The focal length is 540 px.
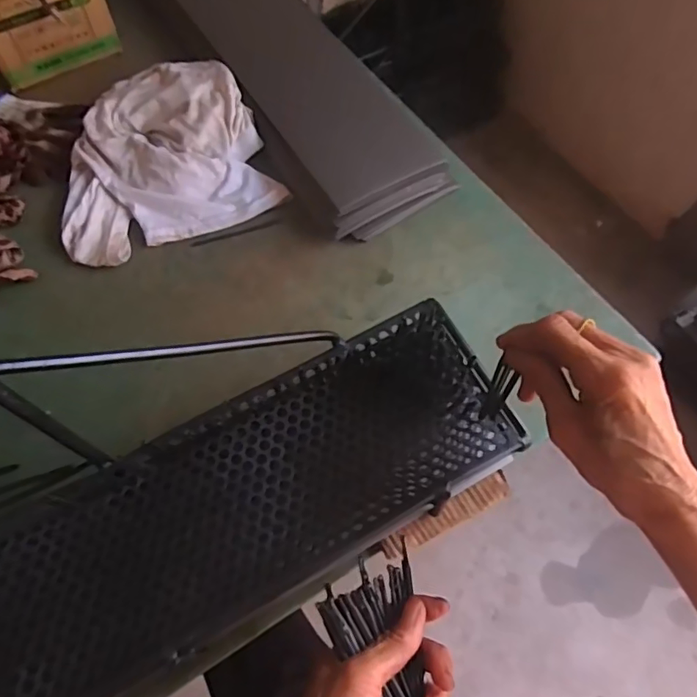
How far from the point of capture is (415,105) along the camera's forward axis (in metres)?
1.273

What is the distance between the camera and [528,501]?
107.6cm

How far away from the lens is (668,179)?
4.285 feet

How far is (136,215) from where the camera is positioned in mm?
622

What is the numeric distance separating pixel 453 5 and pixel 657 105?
521mm

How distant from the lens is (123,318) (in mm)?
583

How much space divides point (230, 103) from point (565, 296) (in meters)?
0.446

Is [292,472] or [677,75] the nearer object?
[292,472]

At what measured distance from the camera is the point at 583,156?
5.004 feet

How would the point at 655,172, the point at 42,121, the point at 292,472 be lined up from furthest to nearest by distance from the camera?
the point at 655,172 → the point at 42,121 → the point at 292,472

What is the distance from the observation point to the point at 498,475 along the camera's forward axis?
0.485 m

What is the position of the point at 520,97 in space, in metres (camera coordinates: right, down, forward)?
(0.506, -0.736, 1.599)

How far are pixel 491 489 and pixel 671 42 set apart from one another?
1.168 meters

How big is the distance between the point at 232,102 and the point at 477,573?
0.868 meters

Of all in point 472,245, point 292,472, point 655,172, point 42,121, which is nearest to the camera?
point 292,472

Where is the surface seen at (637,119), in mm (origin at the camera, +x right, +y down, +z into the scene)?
(701, -555, 1321)

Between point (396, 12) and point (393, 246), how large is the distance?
784 millimetres

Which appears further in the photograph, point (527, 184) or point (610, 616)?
point (527, 184)

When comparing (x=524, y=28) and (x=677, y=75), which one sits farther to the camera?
(x=524, y=28)

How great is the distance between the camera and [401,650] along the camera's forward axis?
32.3 cm

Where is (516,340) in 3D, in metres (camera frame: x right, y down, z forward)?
(0.108, -0.005, 0.349)

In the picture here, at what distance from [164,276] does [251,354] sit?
0.496 ft

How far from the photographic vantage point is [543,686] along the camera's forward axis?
939 mm
